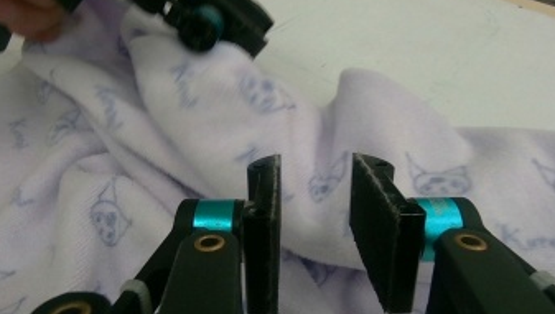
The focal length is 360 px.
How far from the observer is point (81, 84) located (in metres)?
0.191

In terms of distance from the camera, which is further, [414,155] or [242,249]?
[414,155]

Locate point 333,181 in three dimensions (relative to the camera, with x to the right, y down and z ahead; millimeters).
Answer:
(21, 9, 133)

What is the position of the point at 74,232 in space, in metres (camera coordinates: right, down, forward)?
(-0.086, 0.032, 0.150)

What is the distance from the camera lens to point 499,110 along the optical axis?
0.737ft

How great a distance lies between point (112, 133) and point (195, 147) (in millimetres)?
51

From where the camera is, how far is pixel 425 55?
0.870 feet

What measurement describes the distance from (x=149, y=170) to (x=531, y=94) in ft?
0.797

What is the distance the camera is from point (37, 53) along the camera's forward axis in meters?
0.201

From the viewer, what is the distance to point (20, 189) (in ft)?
0.572

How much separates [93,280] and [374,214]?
105 mm

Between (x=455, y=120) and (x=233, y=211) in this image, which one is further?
(x=455, y=120)

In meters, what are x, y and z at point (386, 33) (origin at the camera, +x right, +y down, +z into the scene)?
(0.086, -0.097, 0.286)

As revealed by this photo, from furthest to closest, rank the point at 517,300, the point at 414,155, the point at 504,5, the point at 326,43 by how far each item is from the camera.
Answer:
the point at 504,5, the point at 326,43, the point at 414,155, the point at 517,300

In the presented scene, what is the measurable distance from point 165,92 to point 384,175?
11.8cm

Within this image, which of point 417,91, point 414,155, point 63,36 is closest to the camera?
point 414,155

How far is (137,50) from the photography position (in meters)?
0.180

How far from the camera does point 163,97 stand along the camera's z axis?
6.63 inches

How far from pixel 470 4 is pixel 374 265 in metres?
0.324

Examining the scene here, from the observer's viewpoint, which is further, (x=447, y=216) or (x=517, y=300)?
(x=447, y=216)

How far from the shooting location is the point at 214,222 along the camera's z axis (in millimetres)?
75

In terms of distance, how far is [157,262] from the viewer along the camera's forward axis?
0.068 meters

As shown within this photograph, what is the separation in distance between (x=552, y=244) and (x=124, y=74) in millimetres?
210
